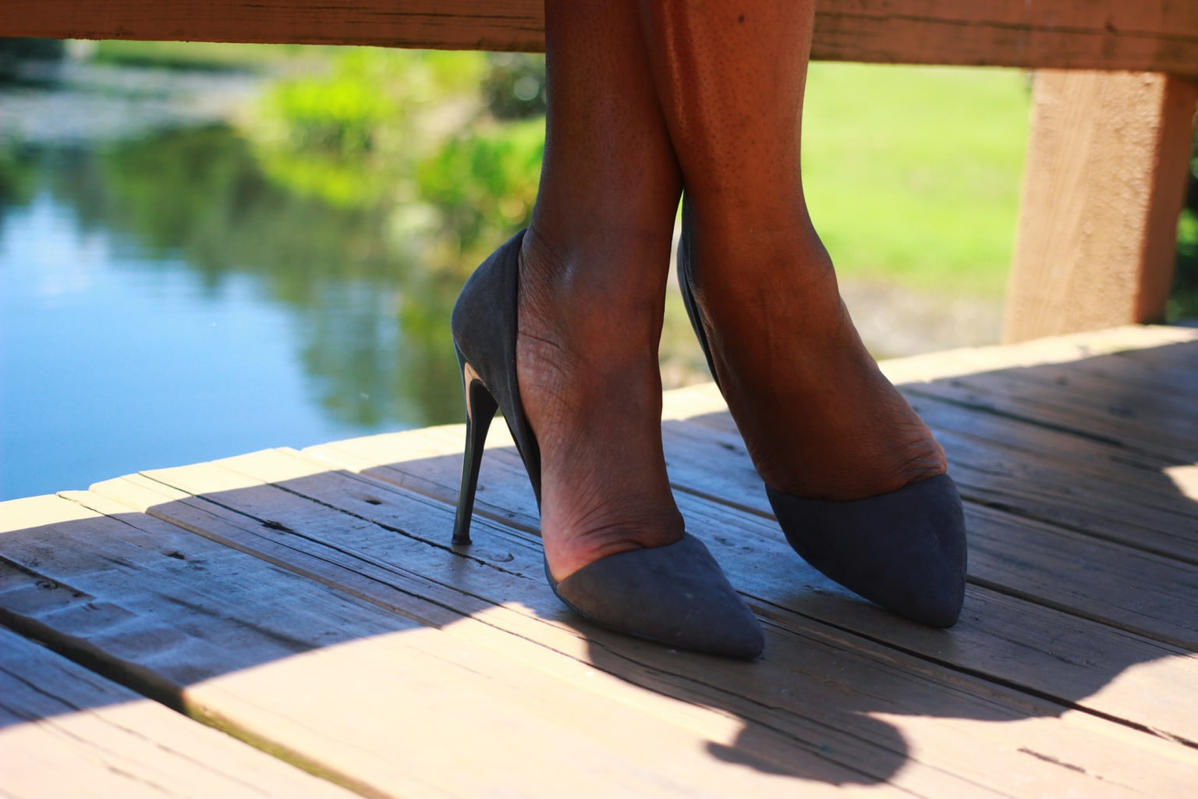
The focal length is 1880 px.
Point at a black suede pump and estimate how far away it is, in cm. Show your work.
Position in the image: (605, 584)
Edge pixels: (454, 307), (728, 655)
Size in pixels = √((728 - 454)² + (655 - 307)²) = 443 px
True size ≈ 23.0 cm
Depth = focal length · true size / size in pixels = 1880 · 23.0 / 443 = 97.6 cm
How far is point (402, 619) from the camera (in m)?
0.980
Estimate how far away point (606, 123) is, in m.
0.999
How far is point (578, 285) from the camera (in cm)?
100.0
